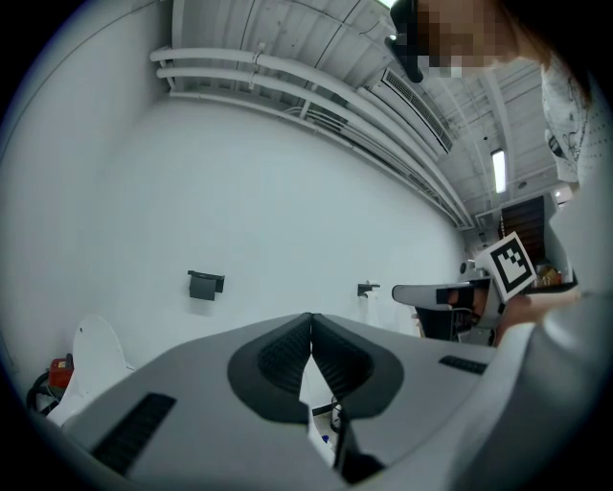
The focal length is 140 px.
Report the point-to-point distance between pixel (215,331) and pixel (230,221). Answer in millimeters.
641 millimetres
For pixel (245,223) and pixel (405,146), whose distance to the camera is larger?
pixel (405,146)
What is the depth value of pixel (283,180) (millimeters)?
1004 millimetres
